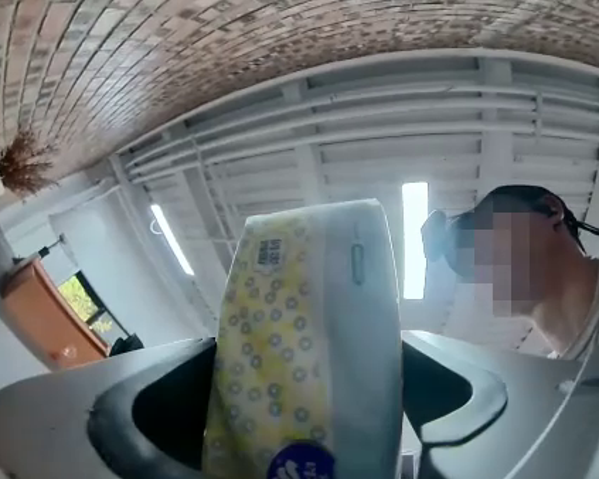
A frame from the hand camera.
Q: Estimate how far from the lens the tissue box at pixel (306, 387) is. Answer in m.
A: about 0.08 m
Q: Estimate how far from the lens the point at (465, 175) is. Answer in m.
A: about 1.59 m
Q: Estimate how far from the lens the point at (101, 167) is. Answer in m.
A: about 2.50 m
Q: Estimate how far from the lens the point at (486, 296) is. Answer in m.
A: about 2.09 m
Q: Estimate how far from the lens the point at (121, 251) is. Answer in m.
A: about 3.17 m
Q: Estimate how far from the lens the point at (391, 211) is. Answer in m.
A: about 2.02 m
